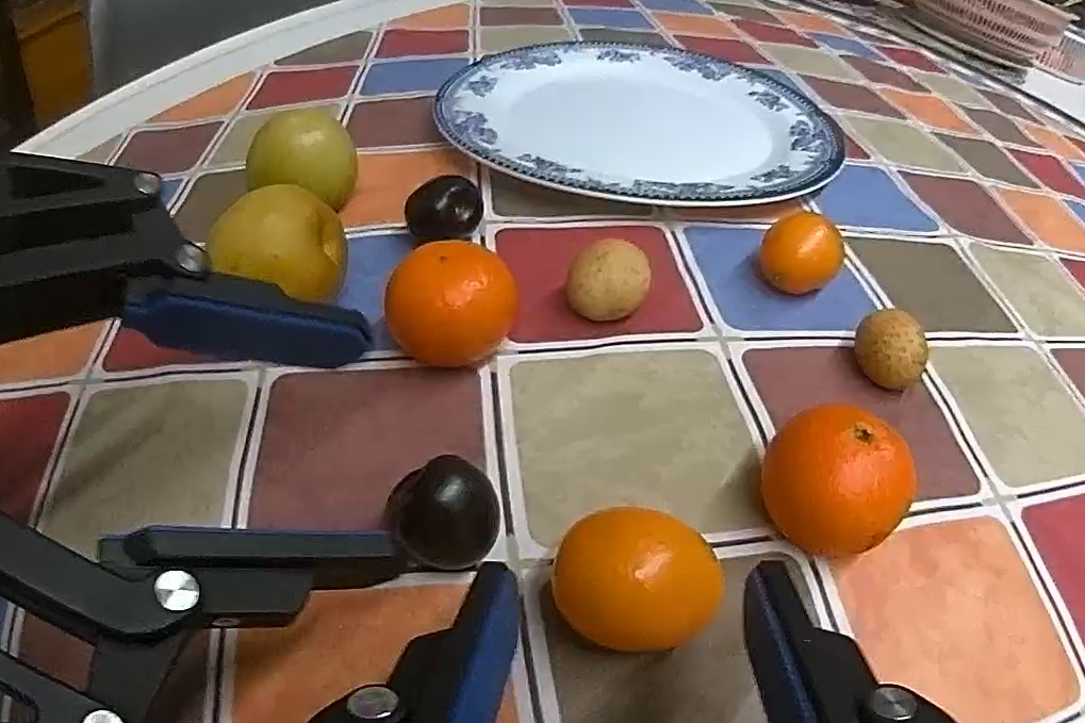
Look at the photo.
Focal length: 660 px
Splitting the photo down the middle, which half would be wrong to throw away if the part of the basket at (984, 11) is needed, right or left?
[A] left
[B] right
B
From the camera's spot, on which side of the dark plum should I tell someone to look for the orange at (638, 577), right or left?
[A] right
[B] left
A
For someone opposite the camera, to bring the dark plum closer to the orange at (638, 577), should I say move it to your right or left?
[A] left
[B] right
A
